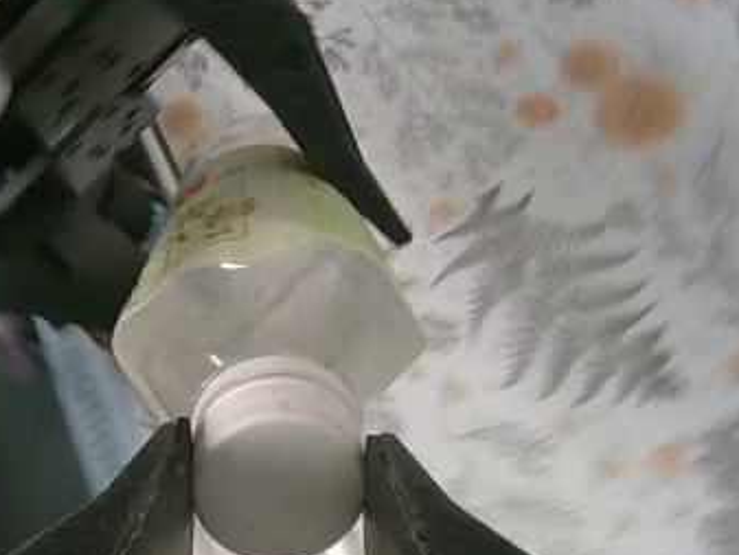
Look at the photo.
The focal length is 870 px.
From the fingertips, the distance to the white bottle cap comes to 1.4 cm.
